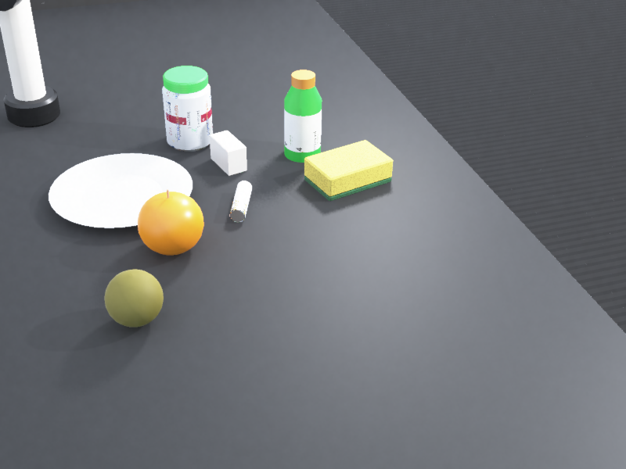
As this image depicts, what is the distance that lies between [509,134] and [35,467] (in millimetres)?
2524

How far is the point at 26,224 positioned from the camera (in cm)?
98.3

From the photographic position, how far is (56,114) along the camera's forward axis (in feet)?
3.915

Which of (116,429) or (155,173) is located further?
(155,173)

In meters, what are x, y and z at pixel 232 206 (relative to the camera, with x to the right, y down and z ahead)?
(-0.094, -0.033, 0.993)

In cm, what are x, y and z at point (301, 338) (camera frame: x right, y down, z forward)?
(-1.1, 10.2, 82.9)

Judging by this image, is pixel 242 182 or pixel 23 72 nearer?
pixel 242 182

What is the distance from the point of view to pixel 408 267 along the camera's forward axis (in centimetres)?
92.7

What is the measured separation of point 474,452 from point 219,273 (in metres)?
0.341

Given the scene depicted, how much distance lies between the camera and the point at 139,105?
1.240 m

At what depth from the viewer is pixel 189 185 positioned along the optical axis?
1.033m

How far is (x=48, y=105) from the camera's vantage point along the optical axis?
117.3cm

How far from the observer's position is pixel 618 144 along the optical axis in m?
2.933

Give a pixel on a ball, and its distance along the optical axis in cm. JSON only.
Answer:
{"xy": [134, 298], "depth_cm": 80.4}

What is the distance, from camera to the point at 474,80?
334.8 cm

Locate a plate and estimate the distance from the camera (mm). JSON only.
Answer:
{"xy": [115, 188], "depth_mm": 1043}

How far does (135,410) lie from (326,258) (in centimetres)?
28.8

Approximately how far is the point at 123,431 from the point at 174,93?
0.500 m

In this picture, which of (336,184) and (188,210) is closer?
(188,210)
